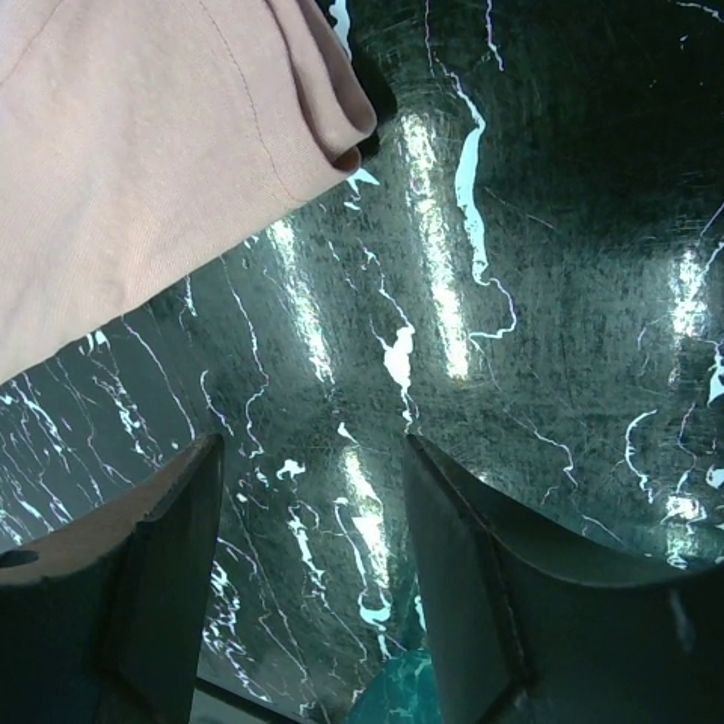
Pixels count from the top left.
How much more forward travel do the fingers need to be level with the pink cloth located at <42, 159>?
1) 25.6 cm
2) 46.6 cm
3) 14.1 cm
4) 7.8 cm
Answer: 3
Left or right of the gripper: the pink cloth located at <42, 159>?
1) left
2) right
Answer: 1
